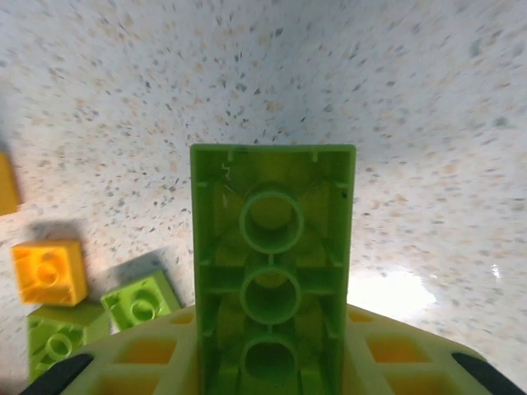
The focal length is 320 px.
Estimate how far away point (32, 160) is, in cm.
16.6
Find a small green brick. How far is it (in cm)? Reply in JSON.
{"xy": [146, 299], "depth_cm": 15.9}
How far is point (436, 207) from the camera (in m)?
0.144
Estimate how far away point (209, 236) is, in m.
0.077
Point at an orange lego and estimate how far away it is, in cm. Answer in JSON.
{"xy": [48, 267], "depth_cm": 16.4}
